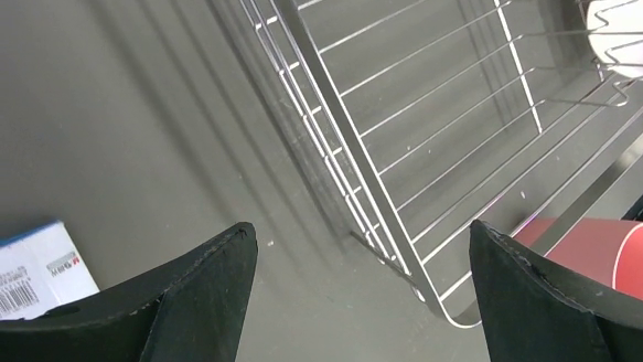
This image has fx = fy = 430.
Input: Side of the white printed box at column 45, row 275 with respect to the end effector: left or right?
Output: Left
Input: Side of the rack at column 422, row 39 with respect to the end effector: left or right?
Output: Right
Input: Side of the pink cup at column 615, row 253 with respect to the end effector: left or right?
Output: Right
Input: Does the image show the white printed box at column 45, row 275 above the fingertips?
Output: Nope
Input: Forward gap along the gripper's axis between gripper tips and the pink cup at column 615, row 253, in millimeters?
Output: Around 79 millimeters
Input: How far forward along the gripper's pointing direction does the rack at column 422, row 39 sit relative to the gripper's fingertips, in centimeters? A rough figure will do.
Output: Around 22 centimeters
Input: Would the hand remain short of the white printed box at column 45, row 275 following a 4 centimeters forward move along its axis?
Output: Nope
